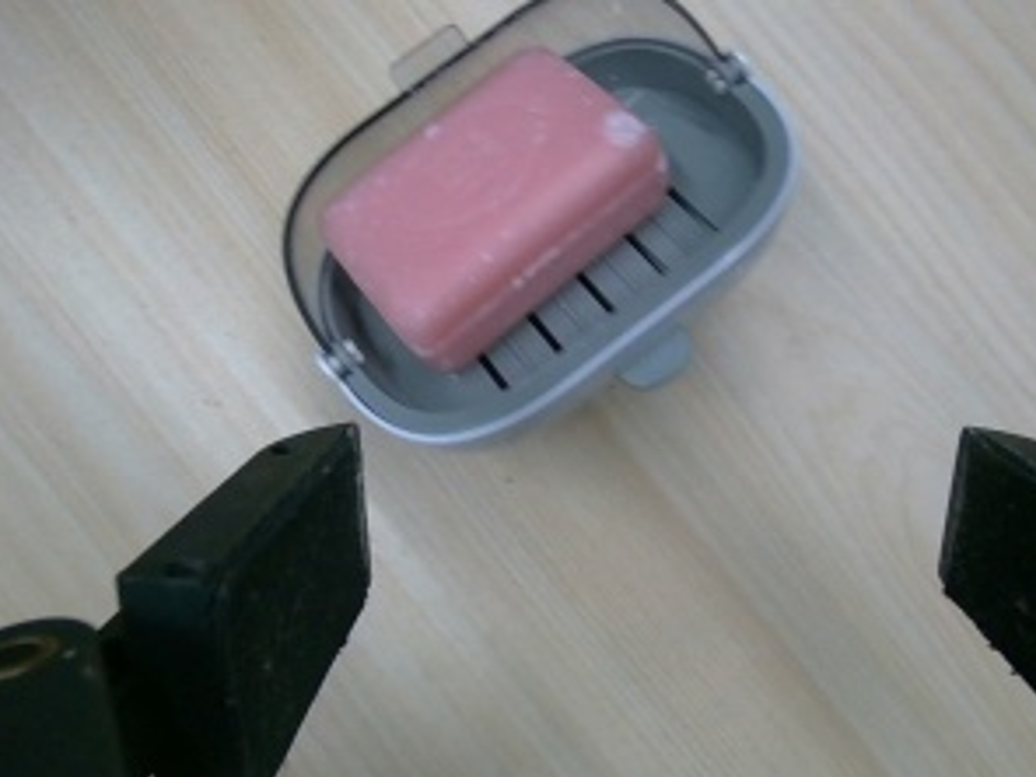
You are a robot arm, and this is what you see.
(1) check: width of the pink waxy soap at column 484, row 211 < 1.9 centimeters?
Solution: No.
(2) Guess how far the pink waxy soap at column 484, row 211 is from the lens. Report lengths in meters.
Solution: 0.178
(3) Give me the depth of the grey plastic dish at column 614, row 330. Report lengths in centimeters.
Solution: 18.6
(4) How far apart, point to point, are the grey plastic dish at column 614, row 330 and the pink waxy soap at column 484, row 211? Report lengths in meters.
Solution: 0.042
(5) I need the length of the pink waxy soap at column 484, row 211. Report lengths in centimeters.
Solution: 7.5
